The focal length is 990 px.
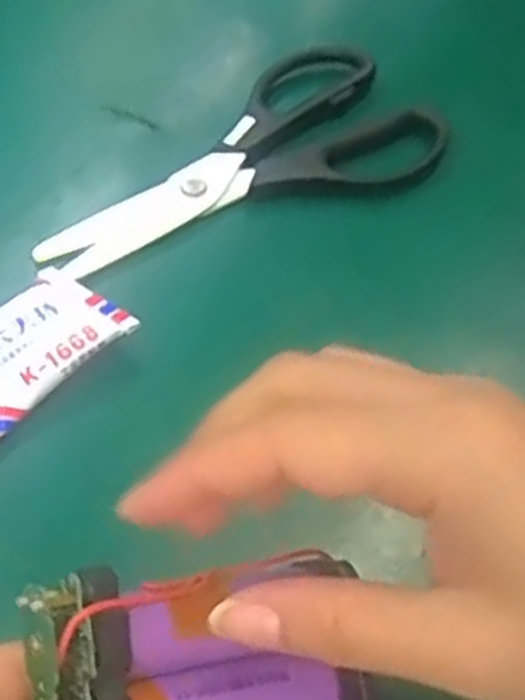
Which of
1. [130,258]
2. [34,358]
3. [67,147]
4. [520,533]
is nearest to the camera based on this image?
[520,533]

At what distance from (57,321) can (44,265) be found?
0.156ft

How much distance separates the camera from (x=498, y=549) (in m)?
0.205

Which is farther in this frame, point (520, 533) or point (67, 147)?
point (67, 147)

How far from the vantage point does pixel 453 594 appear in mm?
212

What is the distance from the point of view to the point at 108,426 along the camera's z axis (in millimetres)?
383

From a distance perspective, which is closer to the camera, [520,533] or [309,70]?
[520,533]

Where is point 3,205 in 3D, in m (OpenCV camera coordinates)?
(-0.114, -0.063, 0.430)

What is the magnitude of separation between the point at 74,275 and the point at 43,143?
0.091 m

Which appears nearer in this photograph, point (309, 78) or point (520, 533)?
point (520, 533)

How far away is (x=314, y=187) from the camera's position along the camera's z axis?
1.438ft

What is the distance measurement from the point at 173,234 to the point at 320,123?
0.303 ft

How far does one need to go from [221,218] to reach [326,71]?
0.335 ft

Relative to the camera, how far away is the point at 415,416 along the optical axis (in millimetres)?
214

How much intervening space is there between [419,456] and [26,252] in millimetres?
248

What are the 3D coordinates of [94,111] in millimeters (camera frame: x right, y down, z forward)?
(-79, -112, 468)

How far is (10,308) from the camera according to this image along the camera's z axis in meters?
0.364

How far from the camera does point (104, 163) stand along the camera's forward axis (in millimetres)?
449

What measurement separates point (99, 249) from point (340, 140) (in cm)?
12.1

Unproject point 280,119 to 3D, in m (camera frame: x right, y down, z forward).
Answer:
(0.007, -0.103, 0.461)

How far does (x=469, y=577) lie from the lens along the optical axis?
0.689 feet

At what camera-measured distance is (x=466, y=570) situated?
0.210m

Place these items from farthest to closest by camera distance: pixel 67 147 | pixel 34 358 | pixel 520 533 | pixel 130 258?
pixel 67 147 → pixel 130 258 → pixel 34 358 → pixel 520 533
